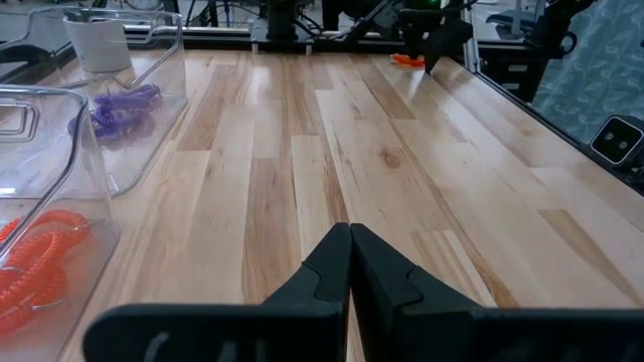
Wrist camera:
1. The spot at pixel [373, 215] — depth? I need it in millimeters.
290 mm
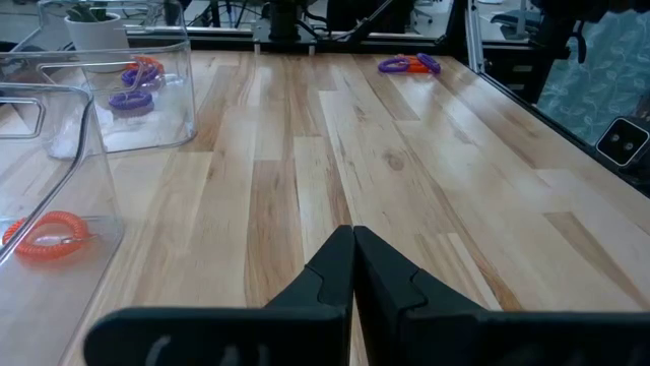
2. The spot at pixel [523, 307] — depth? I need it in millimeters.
224 mm
